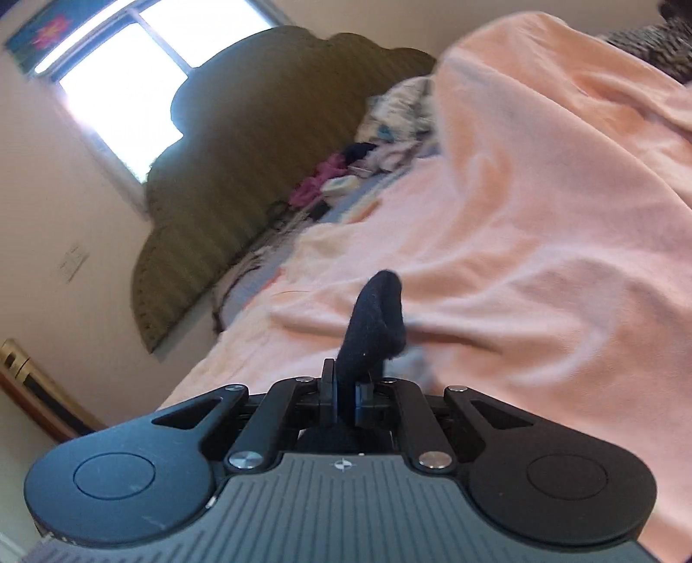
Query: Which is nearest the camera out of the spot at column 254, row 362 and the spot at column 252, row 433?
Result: The spot at column 252, row 433.
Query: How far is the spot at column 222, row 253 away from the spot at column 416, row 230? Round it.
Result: Approx. 108 centimetres.
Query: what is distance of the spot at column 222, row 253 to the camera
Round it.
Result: Approx. 123 centimetres.
